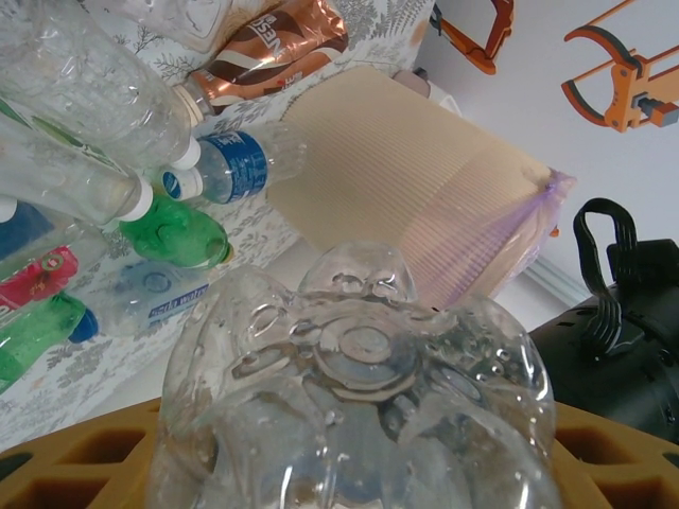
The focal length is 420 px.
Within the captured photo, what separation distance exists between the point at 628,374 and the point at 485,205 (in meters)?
0.295

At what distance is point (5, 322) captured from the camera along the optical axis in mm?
282

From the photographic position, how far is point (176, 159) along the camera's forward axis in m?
0.329

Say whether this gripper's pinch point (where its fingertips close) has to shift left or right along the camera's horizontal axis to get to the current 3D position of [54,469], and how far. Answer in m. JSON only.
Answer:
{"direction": "left", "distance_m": 0.042}

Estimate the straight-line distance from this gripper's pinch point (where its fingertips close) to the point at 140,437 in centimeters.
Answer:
4.2

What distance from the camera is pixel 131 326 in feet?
1.383

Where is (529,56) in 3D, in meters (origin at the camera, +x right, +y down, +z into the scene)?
(0.288, -0.300, 0.631)

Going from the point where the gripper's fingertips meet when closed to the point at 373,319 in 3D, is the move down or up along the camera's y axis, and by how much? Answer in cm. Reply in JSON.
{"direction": "up", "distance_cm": 2.2}

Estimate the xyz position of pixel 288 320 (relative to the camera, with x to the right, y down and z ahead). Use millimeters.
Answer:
(-10, 12, 77)

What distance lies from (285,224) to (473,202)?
1.179 ft

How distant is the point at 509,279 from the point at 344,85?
0.970 ft

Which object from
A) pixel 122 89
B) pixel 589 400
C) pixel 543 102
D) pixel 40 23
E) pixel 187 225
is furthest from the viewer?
pixel 543 102

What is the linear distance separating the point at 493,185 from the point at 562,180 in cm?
8.6

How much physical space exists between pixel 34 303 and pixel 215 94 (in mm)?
202

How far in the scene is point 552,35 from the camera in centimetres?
59.3

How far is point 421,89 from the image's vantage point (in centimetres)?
63.2

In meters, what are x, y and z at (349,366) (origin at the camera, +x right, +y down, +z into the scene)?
(0.001, 0.019, 0.069)

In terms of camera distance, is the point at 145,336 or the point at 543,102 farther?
the point at 543,102

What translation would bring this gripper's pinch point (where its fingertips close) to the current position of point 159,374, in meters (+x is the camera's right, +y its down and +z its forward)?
(-0.292, 0.161, 0.575)

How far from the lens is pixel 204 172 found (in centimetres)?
37.5

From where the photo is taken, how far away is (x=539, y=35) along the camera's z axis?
604 millimetres

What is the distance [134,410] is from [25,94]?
0.696 feet

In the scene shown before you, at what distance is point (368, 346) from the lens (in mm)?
72

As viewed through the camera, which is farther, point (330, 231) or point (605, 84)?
point (605, 84)

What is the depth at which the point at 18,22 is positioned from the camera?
0.655 ft

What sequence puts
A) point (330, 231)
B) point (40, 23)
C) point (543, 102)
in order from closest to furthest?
point (40, 23), point (330, 231), point (543, 102)

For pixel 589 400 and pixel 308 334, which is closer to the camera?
pixel 308 334
